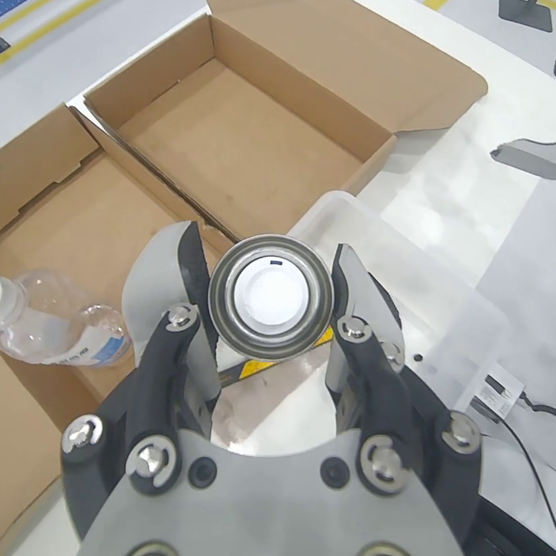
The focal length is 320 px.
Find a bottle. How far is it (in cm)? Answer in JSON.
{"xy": [39, 316], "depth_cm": 20.6}
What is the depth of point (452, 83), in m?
0.46
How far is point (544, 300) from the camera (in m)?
1.05
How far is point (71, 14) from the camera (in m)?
1.78
